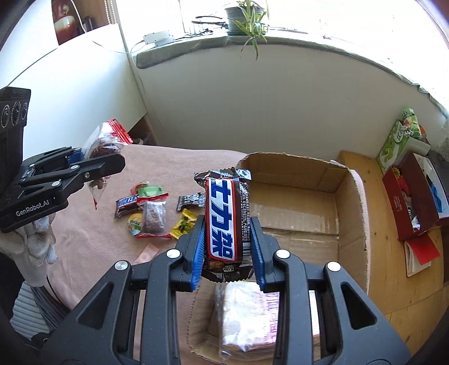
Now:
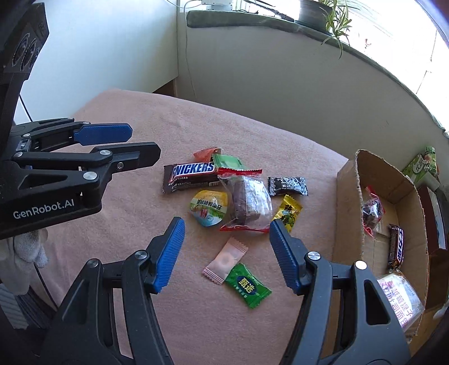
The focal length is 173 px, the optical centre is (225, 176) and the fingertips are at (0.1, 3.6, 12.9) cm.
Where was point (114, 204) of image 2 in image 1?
[92, 230]
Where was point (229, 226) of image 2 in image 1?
[140, 235]
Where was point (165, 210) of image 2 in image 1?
[116, 229]
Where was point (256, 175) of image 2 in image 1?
[164, 197]
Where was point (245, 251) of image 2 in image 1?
[157, 251]
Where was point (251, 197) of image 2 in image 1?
[150, 215]
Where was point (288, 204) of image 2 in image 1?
[186, 215]
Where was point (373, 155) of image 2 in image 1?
[270, 154]
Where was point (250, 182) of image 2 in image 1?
[151, 204]
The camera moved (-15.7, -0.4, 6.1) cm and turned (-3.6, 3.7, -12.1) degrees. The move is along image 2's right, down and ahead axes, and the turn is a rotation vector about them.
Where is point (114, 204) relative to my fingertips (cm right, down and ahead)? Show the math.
Same point in image 1: (92, 230)
Lens distortion: too large to triangulate
Depth ≈ 17.8 cm
Right of the camera ≈ -13.5 cm
Down from the camera ≈ 3.4 cm
Offset = (right, down, depth) - fingertips = (-13.5, 3.4, 17.8) - (0.1, 3.6, 12.9) = (-13.6, -0.2, 4.9) cm
Between the fingers? no
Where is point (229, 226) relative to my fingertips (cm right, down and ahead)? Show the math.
Same point in image 1: (140, 235)
Lens distortion: too large to triangulate
Depth ≈ 15.8 cm
Right of the camera = (x - centre x) × depth / focal length = (229 - 225) × 15.8 / 173 = 0.4 cm
Down from the camera = (y - centre y) × depth / focal length = (226 - 176) × 15.8 / 173 = 4.6 cm
Offset = (right, down, depth) - fingertips = (0.4, 4.6, 15.8) - (0.1, 3.6, 12.9) = (0.3, 1.0, 2.9) cm
Between the fingers? no
